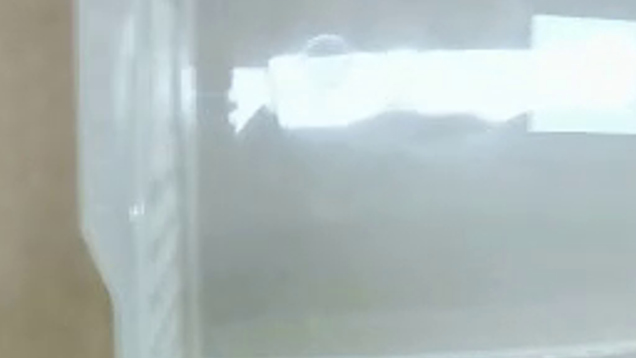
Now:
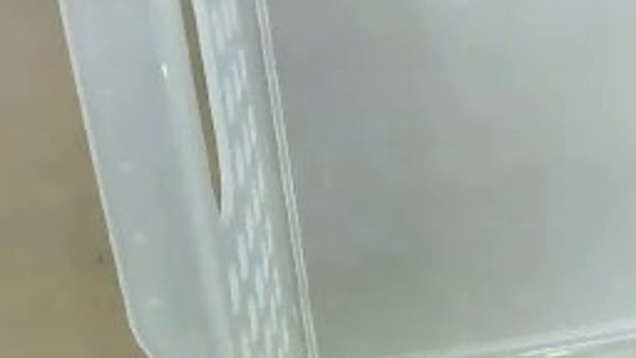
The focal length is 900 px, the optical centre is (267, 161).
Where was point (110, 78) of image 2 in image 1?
[99, 63]
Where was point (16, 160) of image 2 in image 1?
out of view
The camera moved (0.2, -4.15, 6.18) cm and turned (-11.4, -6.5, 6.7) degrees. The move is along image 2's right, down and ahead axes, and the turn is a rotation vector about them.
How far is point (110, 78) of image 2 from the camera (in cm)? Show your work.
Same point in image 1: (99, 63)
Lens distortion: small
Corrected for the turn = (99, 63) rotated by (11.4, 6.5, -6.7) degrees = (177, -106)
Parallax in y = -106 − 78 = -184 px
Pixels from centre = -106 − 161 = -267 px
Depth = (focal length × move down − pixels from centre × move ahead) / parallax = (900 × (-4.15) − (-267) × 6.18) / (-184) = (-3735 − (-1650.06)) / (-184) = -2084.94 / (-184) = 11.3 cm
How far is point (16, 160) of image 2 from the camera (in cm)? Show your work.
Same point in image 1: out of view, so can't triangulate
Depth by eye ≈ 19.5 cm
